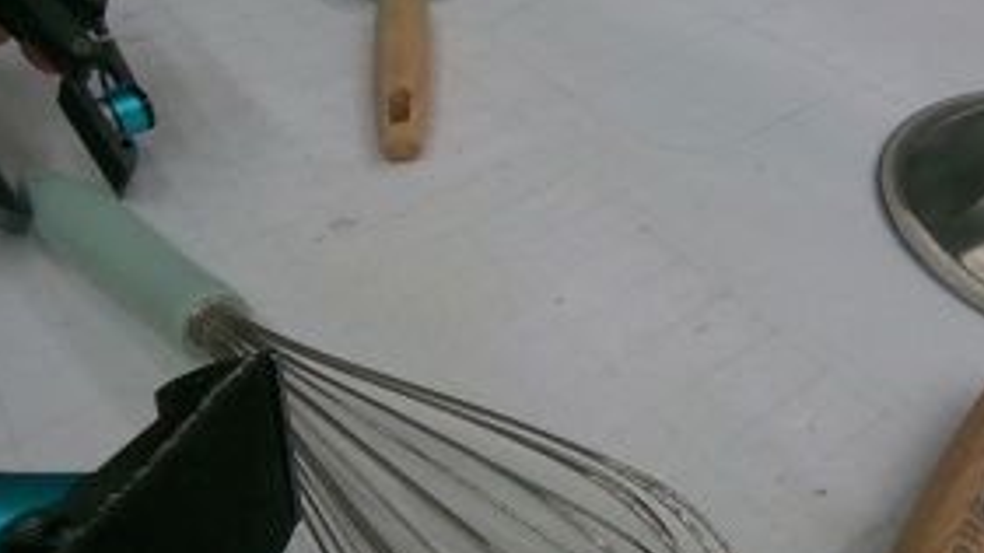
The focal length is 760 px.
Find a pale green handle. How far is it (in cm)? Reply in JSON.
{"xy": [92, 232], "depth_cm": 23.5}
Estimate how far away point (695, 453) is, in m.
0.196
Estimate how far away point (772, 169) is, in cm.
27.5
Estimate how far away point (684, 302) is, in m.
0.232
